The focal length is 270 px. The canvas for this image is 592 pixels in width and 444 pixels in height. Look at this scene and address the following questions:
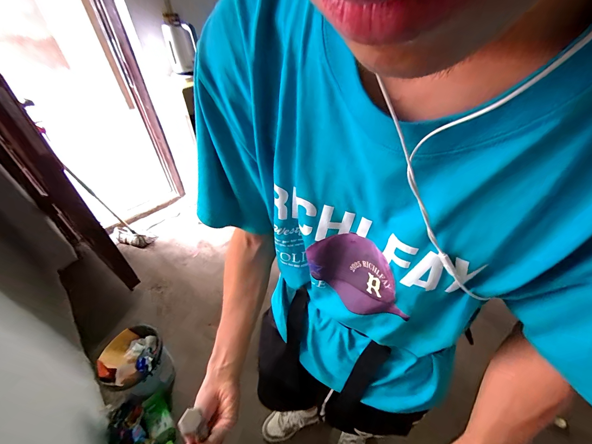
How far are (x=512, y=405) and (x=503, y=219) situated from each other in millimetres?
257

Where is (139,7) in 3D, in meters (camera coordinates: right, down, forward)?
(-0.795, -1.085, 1.347)

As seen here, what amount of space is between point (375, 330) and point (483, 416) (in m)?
0.159

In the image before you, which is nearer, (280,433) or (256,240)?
(256,240)

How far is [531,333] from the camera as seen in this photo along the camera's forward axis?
0.268 m

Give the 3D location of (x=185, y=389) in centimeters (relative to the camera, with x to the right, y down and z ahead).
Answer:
(-47.9, 72.8, 115.6)

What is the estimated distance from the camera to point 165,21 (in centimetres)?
126.8

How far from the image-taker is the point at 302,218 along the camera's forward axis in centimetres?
28.5

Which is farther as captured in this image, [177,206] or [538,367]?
[177,206]

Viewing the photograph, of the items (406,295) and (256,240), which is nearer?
(406,295)

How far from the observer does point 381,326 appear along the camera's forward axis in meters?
0.316

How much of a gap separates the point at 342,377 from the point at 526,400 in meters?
0.234

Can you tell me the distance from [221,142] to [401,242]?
0.218 metres

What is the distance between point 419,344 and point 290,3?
0.369 metres

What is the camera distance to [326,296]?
1.146 ft

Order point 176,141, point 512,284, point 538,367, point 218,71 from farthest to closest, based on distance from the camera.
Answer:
point 176,141
point 538,367
point 218,71
point 512,284

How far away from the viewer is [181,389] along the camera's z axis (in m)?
1.154

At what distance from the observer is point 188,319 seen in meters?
1.389

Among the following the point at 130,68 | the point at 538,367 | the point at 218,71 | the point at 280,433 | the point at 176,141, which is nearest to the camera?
the point at 218,71

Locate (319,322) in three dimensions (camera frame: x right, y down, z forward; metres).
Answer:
(0.038, 0.160, 0.425)

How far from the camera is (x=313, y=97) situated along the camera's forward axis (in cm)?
20.8

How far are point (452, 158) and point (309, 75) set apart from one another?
11.8 centimetres

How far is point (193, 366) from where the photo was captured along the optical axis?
122.2 cm
